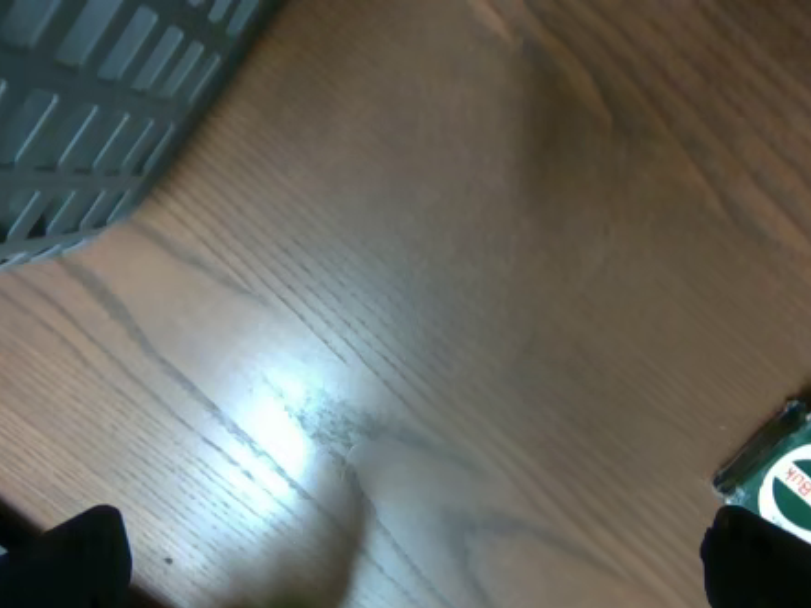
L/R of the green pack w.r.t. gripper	right
